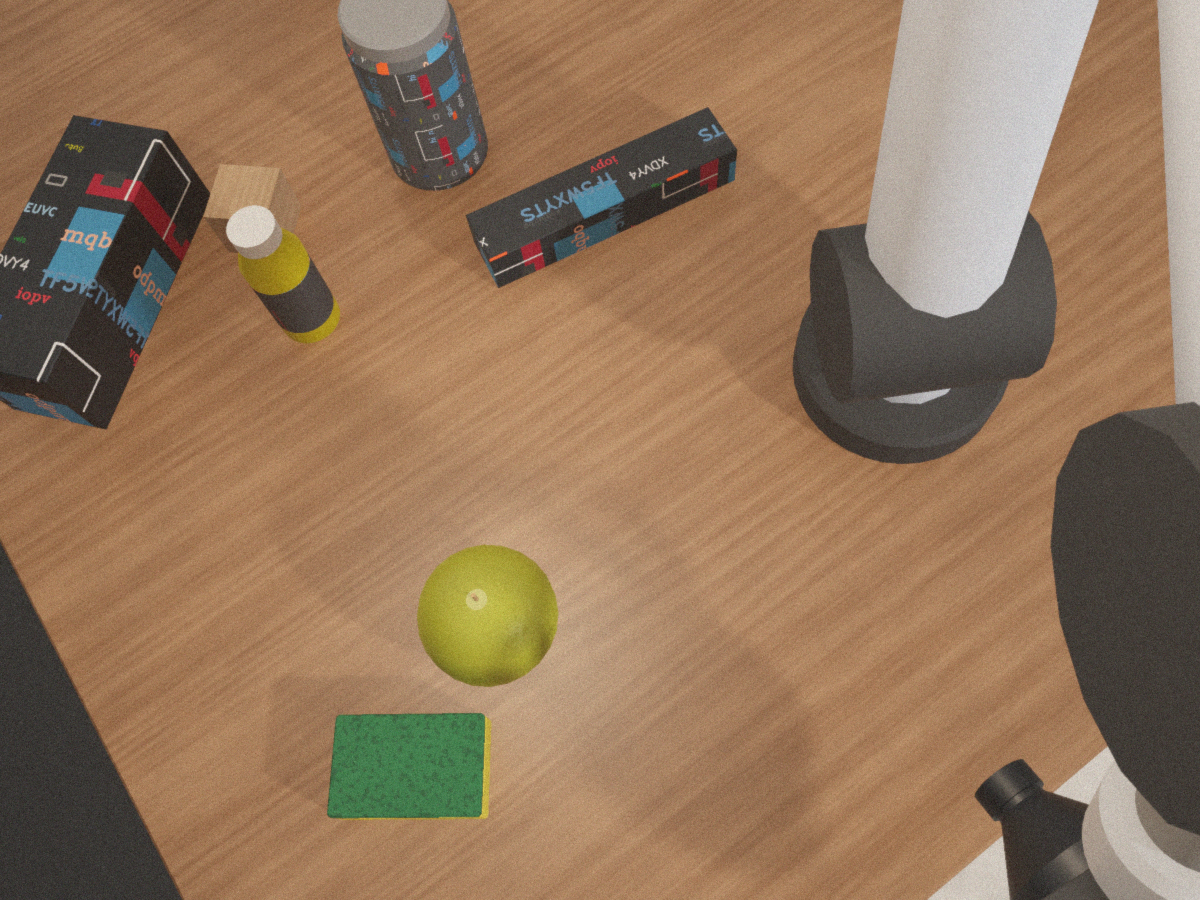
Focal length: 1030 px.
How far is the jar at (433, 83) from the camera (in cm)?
68.3
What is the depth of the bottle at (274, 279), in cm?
65.0
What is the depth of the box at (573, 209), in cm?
72.2
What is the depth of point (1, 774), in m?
1.055
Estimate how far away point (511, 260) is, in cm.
70.6
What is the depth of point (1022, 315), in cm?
55.4
